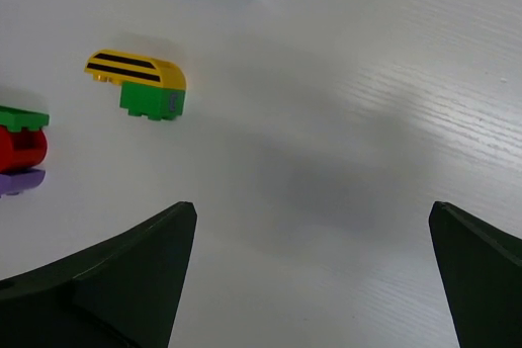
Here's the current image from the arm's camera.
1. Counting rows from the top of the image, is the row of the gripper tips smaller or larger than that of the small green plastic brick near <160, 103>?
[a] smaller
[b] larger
b
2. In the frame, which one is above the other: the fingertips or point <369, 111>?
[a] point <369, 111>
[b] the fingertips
a
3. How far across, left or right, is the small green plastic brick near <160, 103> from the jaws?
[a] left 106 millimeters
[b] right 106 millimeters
a
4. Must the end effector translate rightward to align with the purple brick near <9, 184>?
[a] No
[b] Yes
a
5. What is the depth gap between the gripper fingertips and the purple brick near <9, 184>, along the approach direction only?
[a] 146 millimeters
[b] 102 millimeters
b
